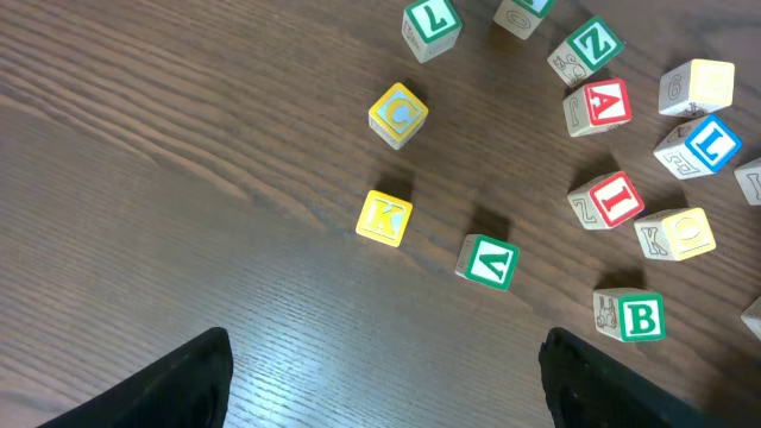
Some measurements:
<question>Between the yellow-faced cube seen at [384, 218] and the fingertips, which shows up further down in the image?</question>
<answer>The fingertips</answer>
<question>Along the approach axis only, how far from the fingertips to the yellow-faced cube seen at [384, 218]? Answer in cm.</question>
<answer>15.3 centimetres</answer>
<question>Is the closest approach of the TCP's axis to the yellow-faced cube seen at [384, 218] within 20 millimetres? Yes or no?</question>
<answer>No</answer>
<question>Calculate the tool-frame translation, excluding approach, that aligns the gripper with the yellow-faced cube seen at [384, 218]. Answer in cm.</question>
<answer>Right by 0.1 centimetres, down by 4.0 centimetres</answer>
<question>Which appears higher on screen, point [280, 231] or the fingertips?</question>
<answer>Point [280, 231]</answer>
